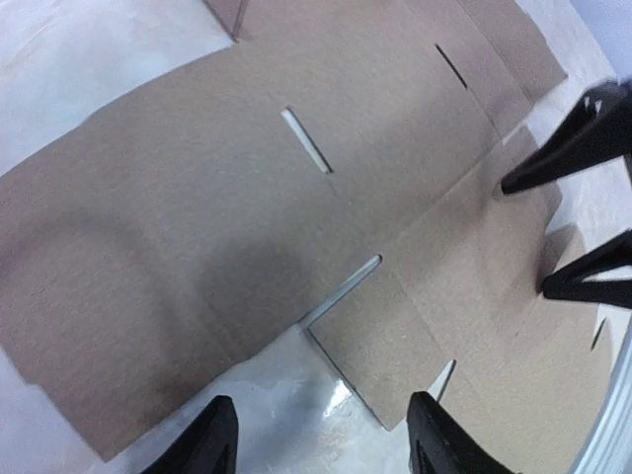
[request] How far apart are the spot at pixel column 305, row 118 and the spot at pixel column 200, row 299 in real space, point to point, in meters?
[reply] 0.078 m or so.
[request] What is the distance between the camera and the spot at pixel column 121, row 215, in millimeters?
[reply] I'd estimate 102 mm.
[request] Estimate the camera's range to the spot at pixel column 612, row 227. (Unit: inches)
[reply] 9.1 in, roughly.
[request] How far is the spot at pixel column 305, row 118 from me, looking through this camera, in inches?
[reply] I'd estimate 5.2 in.
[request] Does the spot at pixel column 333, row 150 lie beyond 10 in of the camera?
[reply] No.
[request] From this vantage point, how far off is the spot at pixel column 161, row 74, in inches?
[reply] Close to 4.4 in.
